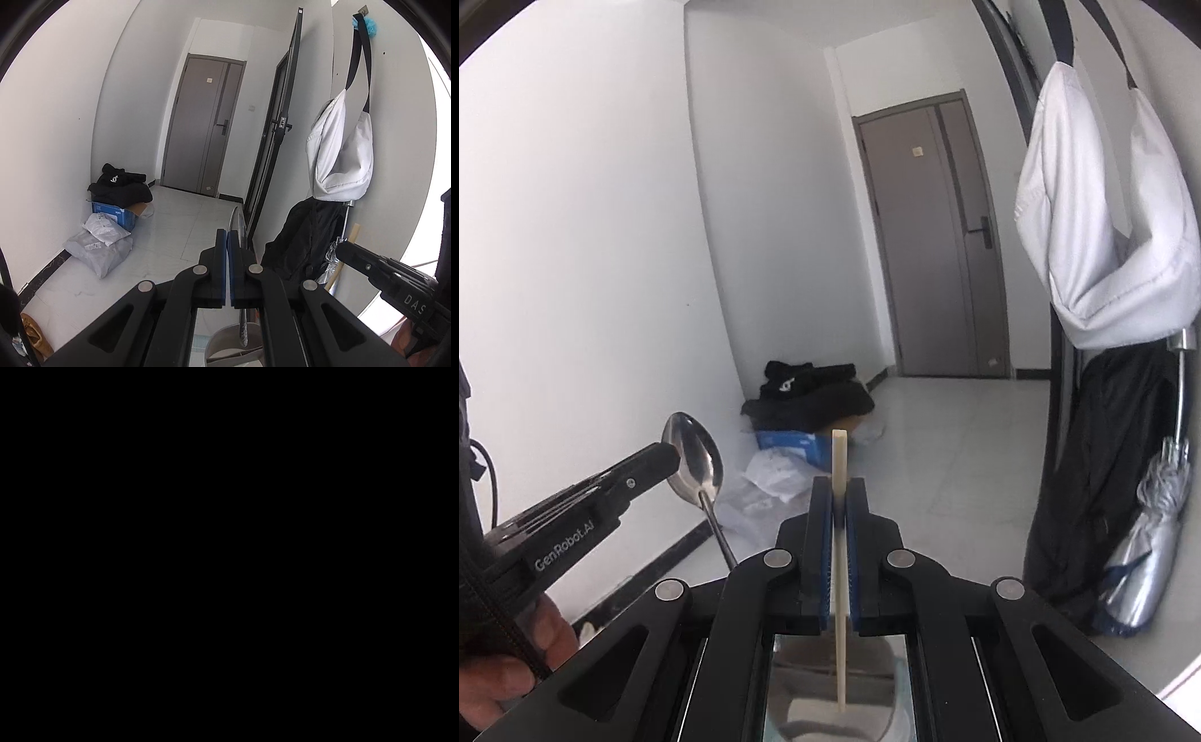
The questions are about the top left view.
| the grey door @ (203, 124) z distance from camera | 2.19 meters. |
| far object the surface at (237, 186) vs the surface at (278, 80) | The surface at (237, 186). |
| the surface at (112, 144) range from camera | 1.15 meters. |
| larger camera distance the surface at (302, 139) or the surface at (215, 118) | The surface at (215, 118). |
